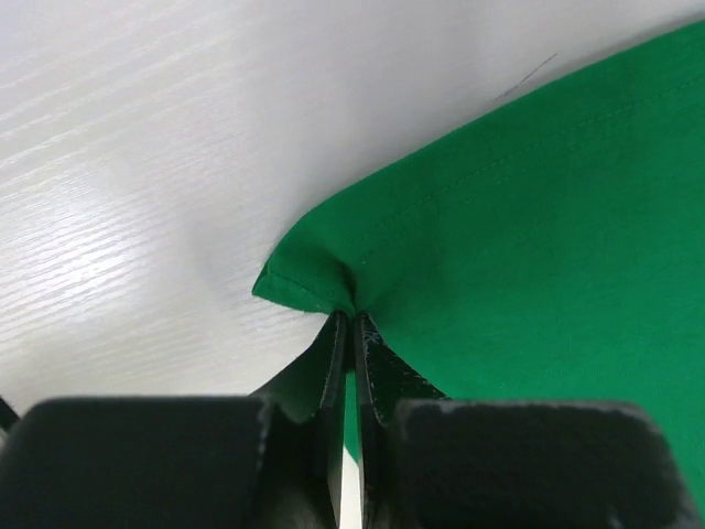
[INFO] sensor-to-surface at x=310, y=360 distance: 9.8 centimetres
[INFO] estimated 3D distance, the surface at x=625, y=254 to the surface at x=609, y=391: 5.9 centimetres
[INFO] the surface at x=625, y=254 z distance from camera: 14.0 centimetres
[INFO] the surface at x=568, y=258 camera range: 14.1 centimetres
[INFO] lens-to-surface at x=609, y=391 distance: 16.5 centimetres
